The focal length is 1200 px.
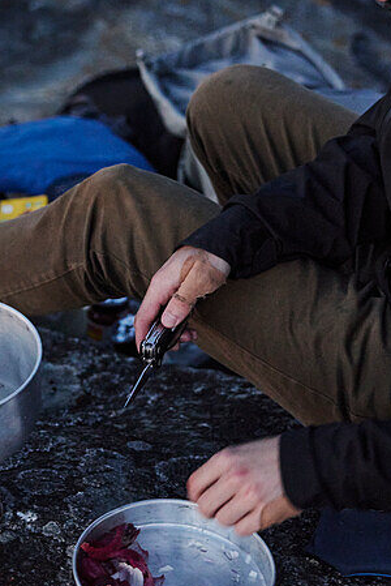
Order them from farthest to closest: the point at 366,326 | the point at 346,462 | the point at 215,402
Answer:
the point at 215,402, the point at 366,326, the point at 346,462

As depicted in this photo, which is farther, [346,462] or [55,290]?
[55,290]

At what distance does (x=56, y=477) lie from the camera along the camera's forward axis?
251 centimetres

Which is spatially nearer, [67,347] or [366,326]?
[366,326]

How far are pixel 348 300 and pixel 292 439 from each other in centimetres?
44

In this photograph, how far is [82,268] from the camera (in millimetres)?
2440

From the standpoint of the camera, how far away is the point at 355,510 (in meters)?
2.33

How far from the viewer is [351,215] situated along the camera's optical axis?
7.78ft

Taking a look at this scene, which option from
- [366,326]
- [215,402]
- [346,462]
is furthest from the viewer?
[215,402]

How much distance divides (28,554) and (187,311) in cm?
56

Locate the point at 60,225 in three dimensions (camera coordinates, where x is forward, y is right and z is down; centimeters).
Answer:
(246, -28, -14)

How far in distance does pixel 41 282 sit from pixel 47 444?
38 centimetres

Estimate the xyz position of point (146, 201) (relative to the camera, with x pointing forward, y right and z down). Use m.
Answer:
(2.40, -0.10, -0.18)

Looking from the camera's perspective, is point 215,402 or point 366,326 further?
point 215,402

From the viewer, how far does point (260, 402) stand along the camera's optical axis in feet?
9.23

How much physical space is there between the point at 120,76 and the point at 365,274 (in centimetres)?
181

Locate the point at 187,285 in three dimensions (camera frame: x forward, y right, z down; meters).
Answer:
(2.20, -0.02, -0.02)

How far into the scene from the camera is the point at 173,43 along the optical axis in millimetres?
5199

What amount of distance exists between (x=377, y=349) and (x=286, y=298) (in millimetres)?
201

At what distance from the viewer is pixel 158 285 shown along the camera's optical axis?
2218mm

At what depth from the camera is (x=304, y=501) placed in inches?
73.9

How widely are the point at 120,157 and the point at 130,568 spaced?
1.59 metres

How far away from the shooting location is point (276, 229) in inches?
90.6
